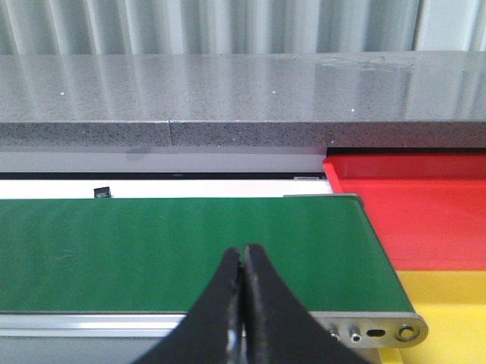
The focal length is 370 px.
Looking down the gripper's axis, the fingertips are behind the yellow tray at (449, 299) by 18 centimetres.
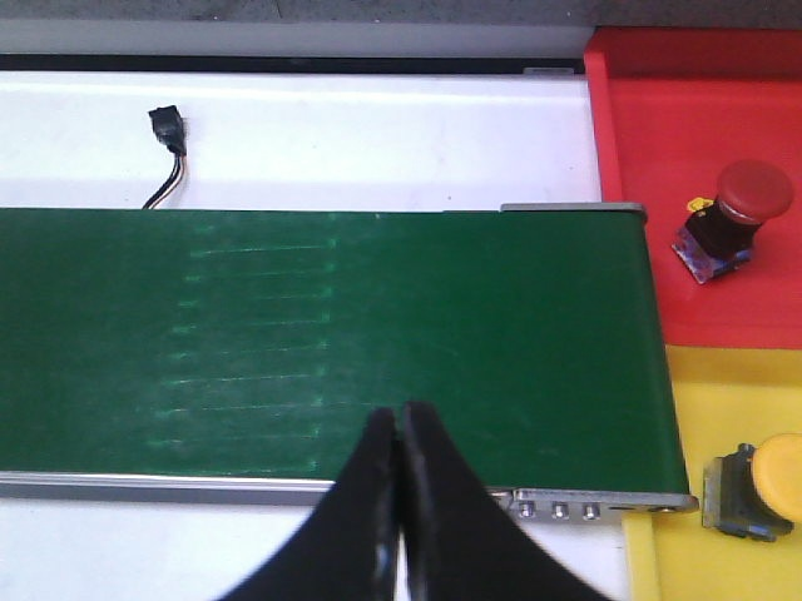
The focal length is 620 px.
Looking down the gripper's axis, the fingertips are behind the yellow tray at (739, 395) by 22 centimetres.
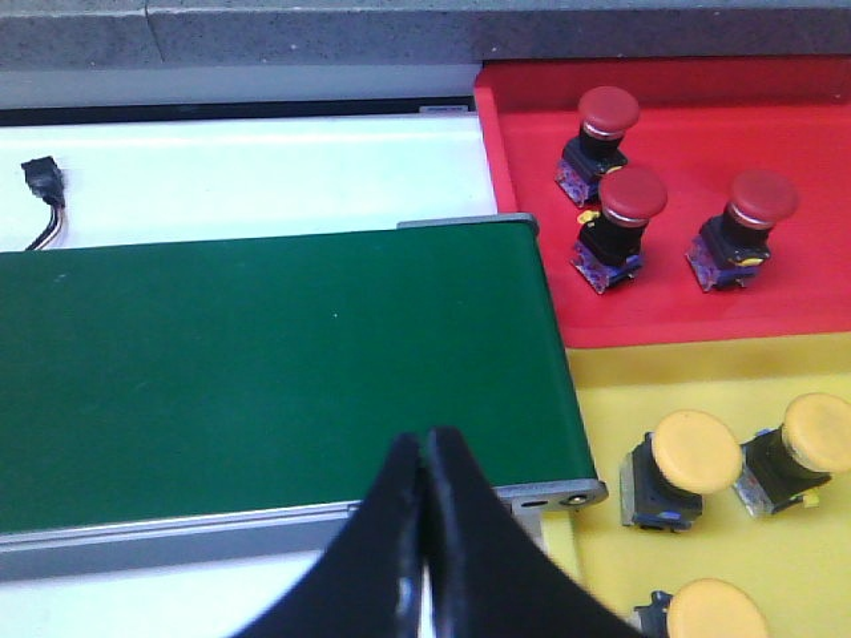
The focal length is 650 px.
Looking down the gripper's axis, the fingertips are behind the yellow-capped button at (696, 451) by 15 centimetres.
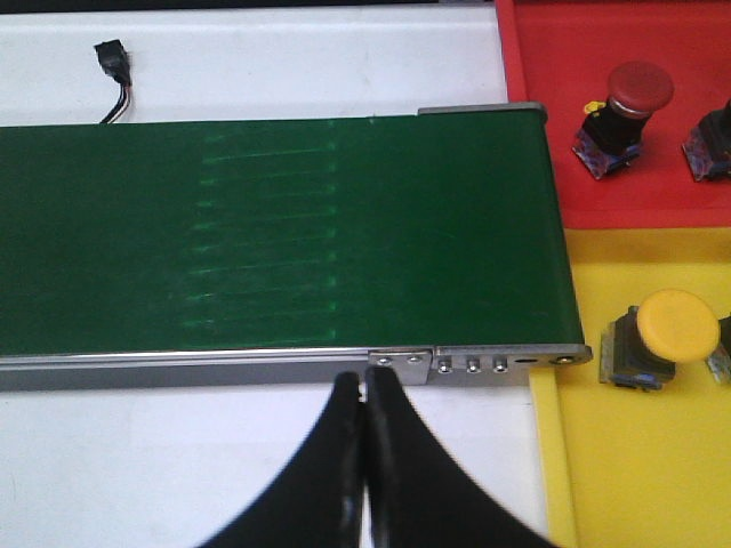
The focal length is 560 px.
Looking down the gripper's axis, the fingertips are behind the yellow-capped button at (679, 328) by 15 centimetres.
